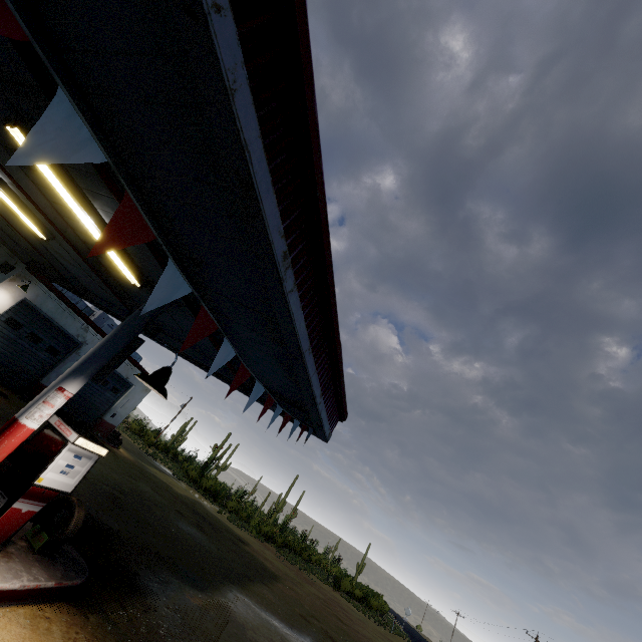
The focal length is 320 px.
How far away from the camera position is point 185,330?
25.5 ft

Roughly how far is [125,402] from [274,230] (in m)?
21.4

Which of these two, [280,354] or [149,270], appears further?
[149,270]

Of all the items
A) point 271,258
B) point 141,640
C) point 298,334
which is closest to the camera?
point 271,258

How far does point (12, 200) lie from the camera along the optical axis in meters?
7.02

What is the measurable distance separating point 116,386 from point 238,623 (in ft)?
51.1

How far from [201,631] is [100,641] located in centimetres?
267

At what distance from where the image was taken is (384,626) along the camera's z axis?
2939 centimetres

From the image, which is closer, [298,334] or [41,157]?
[41,157]

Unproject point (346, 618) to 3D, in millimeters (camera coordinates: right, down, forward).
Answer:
(1617, 18806, 20297)

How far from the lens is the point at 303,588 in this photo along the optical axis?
789 inches

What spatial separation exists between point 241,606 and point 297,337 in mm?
9357

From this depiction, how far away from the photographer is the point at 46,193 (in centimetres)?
585

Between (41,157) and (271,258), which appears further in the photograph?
(271,258)

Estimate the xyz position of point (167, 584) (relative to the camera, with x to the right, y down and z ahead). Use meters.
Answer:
(-3.36, 5.75, 7.01)

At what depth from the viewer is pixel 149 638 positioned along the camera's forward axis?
4.90m

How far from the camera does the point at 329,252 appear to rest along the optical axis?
3.61 m

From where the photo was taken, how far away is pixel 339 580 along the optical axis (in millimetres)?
35406

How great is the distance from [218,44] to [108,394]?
70.4 feet

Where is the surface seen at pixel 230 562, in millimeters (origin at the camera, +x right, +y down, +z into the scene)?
(-3650, 9700, 12906)

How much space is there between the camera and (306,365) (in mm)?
4445

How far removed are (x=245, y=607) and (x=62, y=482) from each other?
7.58 metres

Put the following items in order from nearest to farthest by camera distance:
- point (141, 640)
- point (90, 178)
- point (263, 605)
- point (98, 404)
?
point (90, 178), point (141, 640), point (263, 605), point (98, 404)
